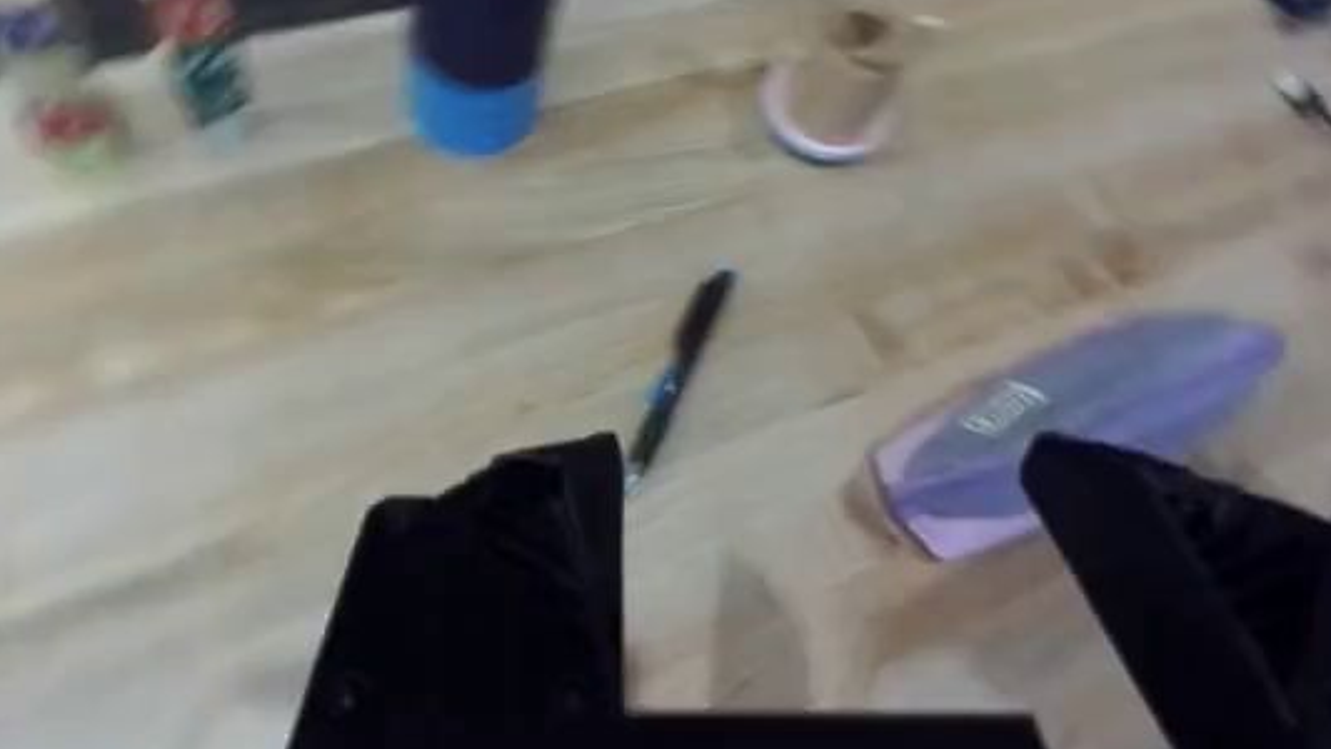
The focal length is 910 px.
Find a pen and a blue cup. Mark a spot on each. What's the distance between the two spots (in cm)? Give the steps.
Pen: at (675, 378), depth ≈ 49.1 cm
Blue cup: at (480, 48), depth ≈ 44.7 cm
Difference in the image plane ≈ 18.9 cm
Depth difference = 49.1 − 44.7 = 4.4 cm
Straight-line distance = √(difference in the image plane² + depth difference²) = √(18.9² + 4.4²) = 19.4 cm
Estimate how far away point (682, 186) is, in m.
0.542
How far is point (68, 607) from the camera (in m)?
0.405
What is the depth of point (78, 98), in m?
0.432
